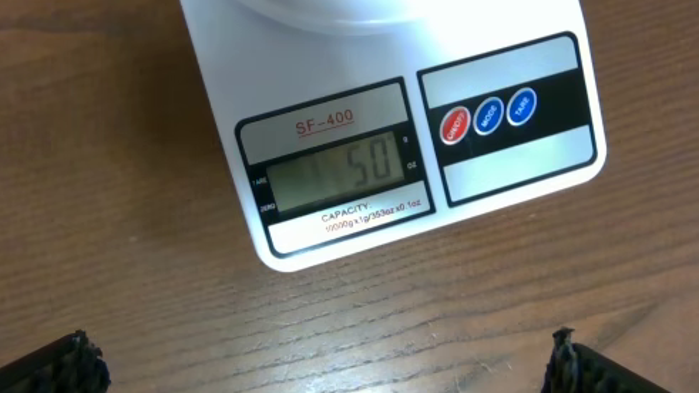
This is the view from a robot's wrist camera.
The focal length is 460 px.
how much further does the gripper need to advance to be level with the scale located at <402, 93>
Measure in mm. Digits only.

108

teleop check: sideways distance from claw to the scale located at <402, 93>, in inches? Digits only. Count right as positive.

+1.1

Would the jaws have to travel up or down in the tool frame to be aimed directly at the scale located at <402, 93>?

up

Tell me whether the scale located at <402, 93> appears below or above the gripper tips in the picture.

above

